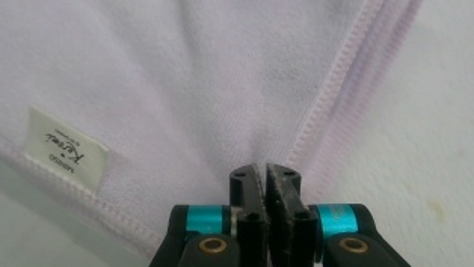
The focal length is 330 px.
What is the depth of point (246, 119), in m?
0.16
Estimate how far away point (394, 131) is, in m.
0.16
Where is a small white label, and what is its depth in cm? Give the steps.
Location: (67, 148)
Opposite edges: (51, 171), (73, 130)
Size in pixels = √((73 − 51)² + (171 − 130)²) = 47 px
True size ≈ 2.2 cm
Depth = focal length × true size ÷ size in pixels = 330 × 2.2 ÷ 47 = 15.4 cm
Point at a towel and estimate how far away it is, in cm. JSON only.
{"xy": [172, 74], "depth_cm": 17.1}
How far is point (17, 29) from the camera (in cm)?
18.8
